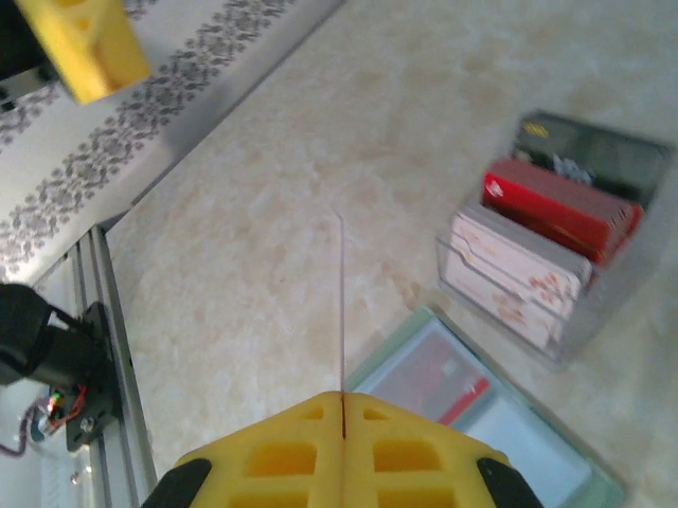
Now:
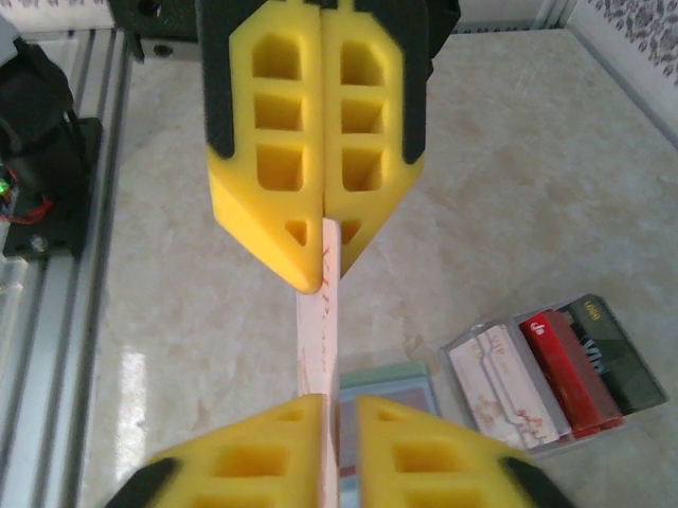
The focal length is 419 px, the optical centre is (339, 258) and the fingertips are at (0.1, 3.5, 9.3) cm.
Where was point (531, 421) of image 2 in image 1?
[547, 285]
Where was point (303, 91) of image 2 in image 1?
out of view
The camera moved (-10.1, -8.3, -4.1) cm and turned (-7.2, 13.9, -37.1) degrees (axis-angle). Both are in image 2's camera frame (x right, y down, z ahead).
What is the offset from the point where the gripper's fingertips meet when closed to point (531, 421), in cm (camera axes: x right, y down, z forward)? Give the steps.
Match in image 1: (547, 285)
Lens distortion: small
Without the rotation = (547, 285) rotated by (7.2, -13.9, 37.1) degrees = (400, 315)
Shift in x = 400 - 531 = -131 px
Pixels from centre = 400 - 339 = 61 px
Depth = (focal length * move right - pixels from centre * move ahead) / shift = (419 * (-10.1) - 61 * (-4.1)) / (-131) = (-4231.9 - (-250.1)) / (-131) = -3981.8 / (-131) = 30.4 cm
Right of the camera: about 14.1 cm
Down from the camera: about 12.0 cm
From the fingertips = (right, down, depth) - fingertips = (14.1, 12.0, 30.4) - (0.1, 3.5, 9.3) = (14.0, 8.5, 21.1) cm
Would the fingertips close on that exact spot? no
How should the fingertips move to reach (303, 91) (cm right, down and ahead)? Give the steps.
Match in image 1: out of view, so can't triangulate
Estimated depth: about 9.2 cm
Right of the camera = (x - centre x) * depth / focal length = (303 - 339) * 9.2 / 419 = -0.8 cm
Down from the camera = (y - centre y) * depth / focal length = (91 - 258) * 9.2 / 419 = -3.7 cm
From the fingertips = (right, down, depth) - fingertips = (-0.8, -3.7, 9.2) - (0.1, 3.5, 9.3) = (-0.9, -7.2, -0.1) cm
Would the fingertips close on that exact spot? no
